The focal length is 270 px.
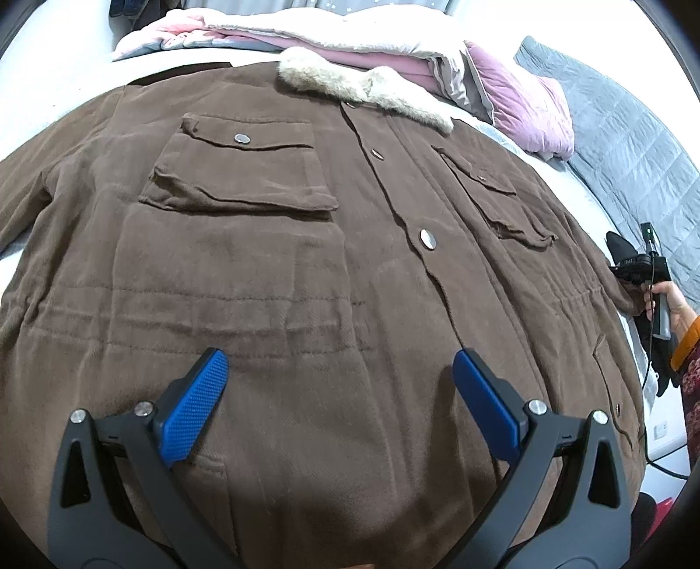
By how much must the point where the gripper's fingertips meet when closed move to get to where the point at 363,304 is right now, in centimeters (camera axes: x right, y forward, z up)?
(1.1, 0.3, 2.3)

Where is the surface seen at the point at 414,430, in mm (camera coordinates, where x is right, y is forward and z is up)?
(32, 104, -66)

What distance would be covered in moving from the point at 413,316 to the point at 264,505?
112mm

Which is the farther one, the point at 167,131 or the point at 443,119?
the point at 443,119

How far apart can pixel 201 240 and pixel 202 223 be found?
0.035 feet

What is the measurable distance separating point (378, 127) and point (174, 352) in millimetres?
277

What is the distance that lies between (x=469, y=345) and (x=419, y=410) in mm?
49

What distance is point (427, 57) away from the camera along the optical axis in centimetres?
49.1

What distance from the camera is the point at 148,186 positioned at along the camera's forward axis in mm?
125

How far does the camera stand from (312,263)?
0.136 m

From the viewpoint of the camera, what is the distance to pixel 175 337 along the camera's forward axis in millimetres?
98

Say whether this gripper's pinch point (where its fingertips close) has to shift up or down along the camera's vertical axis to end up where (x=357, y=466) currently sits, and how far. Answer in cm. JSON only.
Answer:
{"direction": "down", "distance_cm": 3.9}

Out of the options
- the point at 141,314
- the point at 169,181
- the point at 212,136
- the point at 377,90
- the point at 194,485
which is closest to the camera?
the point at 194,485

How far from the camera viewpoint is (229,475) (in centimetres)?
7.6

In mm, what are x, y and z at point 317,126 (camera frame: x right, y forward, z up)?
(-23, 226, 148)

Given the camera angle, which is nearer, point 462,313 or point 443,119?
point 462,313

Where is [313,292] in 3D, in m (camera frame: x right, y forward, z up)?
(-0.014, 0.128, -0.005)

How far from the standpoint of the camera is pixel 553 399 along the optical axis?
123 millimetres

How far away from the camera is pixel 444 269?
16.1 cm

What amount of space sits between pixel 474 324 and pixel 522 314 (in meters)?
0.049

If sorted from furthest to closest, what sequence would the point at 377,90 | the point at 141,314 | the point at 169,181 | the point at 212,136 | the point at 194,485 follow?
the point at 377,90 > the point at 212,136 > the point at 169,181 > the point at 141,314 > the point at 194,485

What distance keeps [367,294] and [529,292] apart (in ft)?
0.416

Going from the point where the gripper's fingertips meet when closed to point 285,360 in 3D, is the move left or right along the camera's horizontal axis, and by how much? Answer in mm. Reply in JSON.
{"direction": "left", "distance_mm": 24}

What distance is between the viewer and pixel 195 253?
0.395 ft

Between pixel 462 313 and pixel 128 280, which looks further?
pixel 462 313

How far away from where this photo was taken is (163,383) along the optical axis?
8.5cm

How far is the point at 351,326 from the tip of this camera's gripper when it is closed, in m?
0.016
